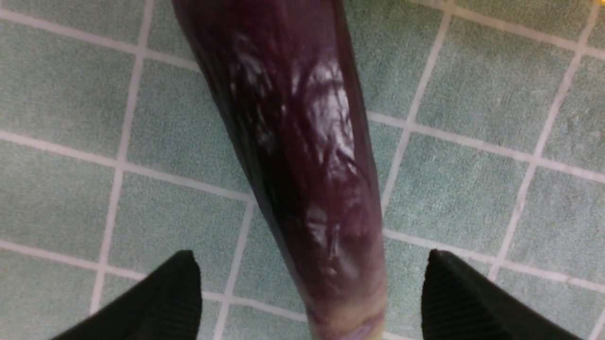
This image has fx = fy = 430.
Need the farther of the surface at (583, 191) and the surface at (364, 184) from the camera. Answer: The surface at (583, 191).
How far does the surface at (140, 244) lie from the point of view of this shot? No need to be exact. Answer: 16 centimetres.
So is the surface at (408, 37) further from the camera than 30 centimetres, would you say? Answer: No.
Compute the depth of the surface at (455, 111) in camera coordinates. No need to be exact. Answer: 15 centimetres.
What's the distance from my viewpoint to the surface at (518, 29)? No need to be exact. Answer: 15 centimetres.
The surface at (140, 244) from the surface at (408, 37), distance? No need to be exact. Answer: 12 centimetres.
How far is the surface at (262, 254) from where the picture was taken? No need to be exact. Answer: 16 centimetres.
